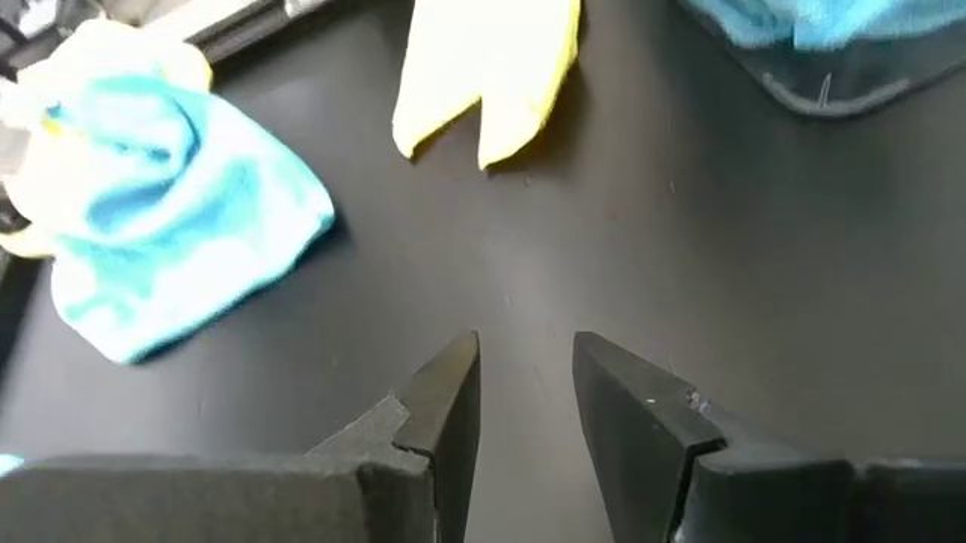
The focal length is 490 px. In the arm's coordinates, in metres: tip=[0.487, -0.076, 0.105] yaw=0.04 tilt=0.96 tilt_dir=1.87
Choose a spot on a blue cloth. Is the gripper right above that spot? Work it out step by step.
Blue cloth: at (183, 227)
Going straight down, the gripper lands at: (605, 457)
Error right in the image ≈ -0.236 m
Error up in the image ≈ 0.147 m
Image right, in the arm's axes = (cos(yaw), sin(yaw)) = (cos(0.04), sin(0.04)) = (0.999, 0.040)
Image up, in the arm's axes = (-sin(yaw), cos(yaw)) = (-0.040, 0.999)
Move = error right * image right + error up * image up = -0.236 * (0.999, 0.040) + 0.147 * (-0.040, 0.999) = (-0.242, 0.137) m
Target = tip + move = (0.487, -0.076) + (-0.242, 0.137) = (0.245, 0.061) m
Length of the move = sqrt((-0.242)^2 + 0.137^2) = 0.278 m
Lined up (within 0.02 m)? 0.278 >= 0.02, so no
